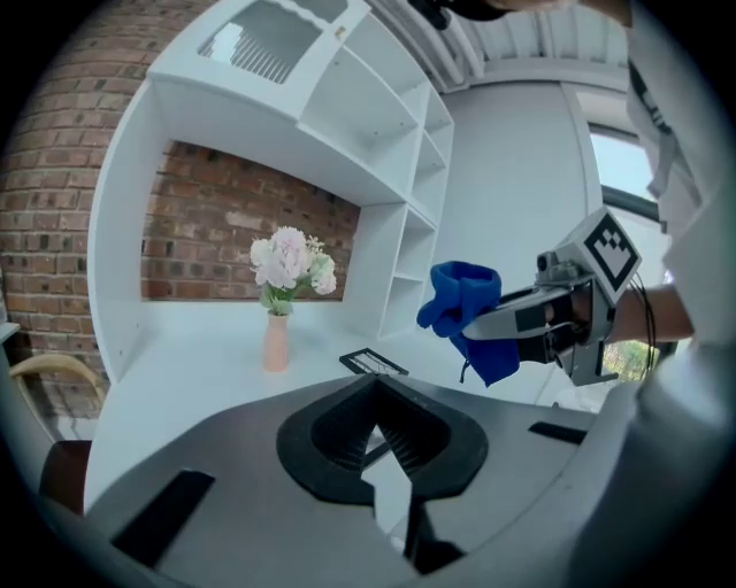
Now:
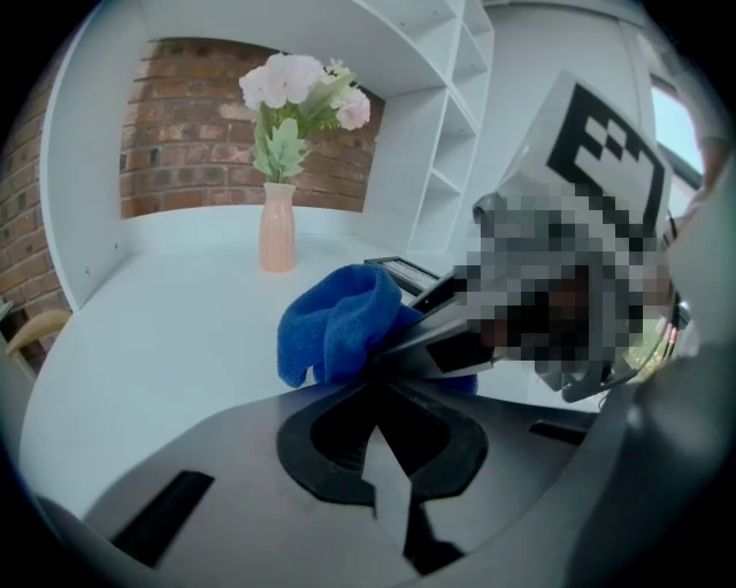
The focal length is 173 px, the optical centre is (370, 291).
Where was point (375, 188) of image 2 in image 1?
[352, 284]
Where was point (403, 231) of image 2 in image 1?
[373, 322]
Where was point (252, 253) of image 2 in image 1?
[254, 349]
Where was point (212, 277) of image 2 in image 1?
[229, 374]
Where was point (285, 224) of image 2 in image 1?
[283, 341]
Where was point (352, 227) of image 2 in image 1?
[334, 318]
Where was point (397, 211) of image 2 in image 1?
[369, 306]
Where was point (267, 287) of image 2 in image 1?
[271, 386]
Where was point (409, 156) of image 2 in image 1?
[377, 262]
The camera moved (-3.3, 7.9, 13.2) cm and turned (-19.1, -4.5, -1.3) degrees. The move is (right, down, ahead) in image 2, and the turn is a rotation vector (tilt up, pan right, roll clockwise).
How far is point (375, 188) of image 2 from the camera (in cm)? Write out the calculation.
Same point in image 1: (352, 284)
Lens distortion: too large to triangulate
Depth by eye ≈ 52.2 cm
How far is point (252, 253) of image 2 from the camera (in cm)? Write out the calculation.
Same point in image 1: (254, 349)
Lens distortion: too large to triangulate
Depth by eye ≈ 29.4 cm
